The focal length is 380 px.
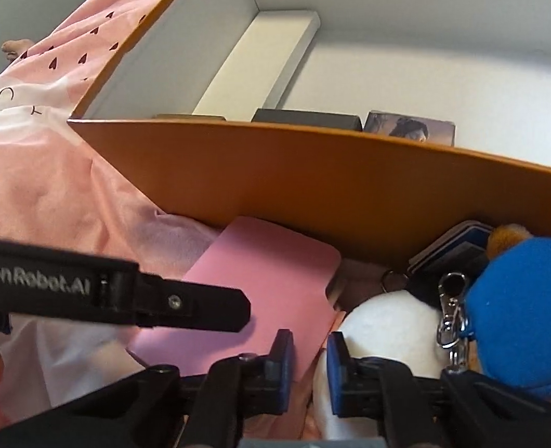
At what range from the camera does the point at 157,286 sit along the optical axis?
0.440 feet

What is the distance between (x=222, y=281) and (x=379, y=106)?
16.9 cm

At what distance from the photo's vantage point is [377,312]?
0.493 feet

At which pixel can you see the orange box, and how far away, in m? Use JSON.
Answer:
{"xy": [371, 180], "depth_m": 0.139}

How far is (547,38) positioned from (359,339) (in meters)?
0.28

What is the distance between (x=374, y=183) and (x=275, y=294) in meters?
0.07

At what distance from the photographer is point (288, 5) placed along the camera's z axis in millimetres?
316

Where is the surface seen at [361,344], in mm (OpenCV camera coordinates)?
(33, 46, 143)

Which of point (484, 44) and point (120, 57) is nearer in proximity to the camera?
point (120, 57)

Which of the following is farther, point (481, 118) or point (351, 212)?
point (481, 118)

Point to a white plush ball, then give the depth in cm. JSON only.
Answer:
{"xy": [381, 326], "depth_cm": 14.4}

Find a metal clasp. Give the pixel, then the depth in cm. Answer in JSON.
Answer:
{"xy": [449, 315], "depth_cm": 12.6}

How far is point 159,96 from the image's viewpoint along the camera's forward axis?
10.23 inches

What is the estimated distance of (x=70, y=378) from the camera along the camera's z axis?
0.616 ft

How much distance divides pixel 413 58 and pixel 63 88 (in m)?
0.34

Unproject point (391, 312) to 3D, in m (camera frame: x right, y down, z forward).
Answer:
(0.046, 0.035, 0.147)

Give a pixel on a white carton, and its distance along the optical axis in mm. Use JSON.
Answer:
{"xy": [267, 55], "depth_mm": 295}

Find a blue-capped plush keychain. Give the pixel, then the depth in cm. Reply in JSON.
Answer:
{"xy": [537, 305], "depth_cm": 8.6}

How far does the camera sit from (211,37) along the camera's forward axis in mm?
292

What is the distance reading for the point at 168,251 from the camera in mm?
258

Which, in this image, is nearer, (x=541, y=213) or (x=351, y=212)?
(x=541, y=213)

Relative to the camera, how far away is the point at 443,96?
25.3 cm
